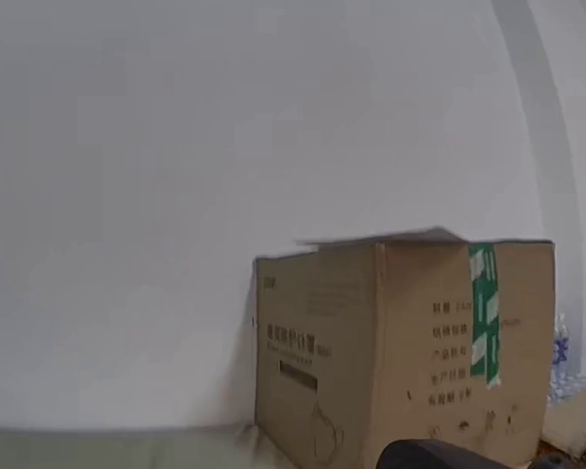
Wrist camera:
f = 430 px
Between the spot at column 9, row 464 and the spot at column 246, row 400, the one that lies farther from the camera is the spot at column 246, row 400.
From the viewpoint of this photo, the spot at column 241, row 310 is 1.23 meters away.
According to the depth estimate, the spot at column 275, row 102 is 1.33 meters from the camera.
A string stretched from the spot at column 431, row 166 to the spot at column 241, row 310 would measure 0.86 meters.
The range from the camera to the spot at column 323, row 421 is 0.80 meters.
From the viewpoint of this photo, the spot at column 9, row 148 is 0.99 meters away.
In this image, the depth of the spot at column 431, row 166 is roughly 1.56 meters.
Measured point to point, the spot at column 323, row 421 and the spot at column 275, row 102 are 0.93 meters apart.
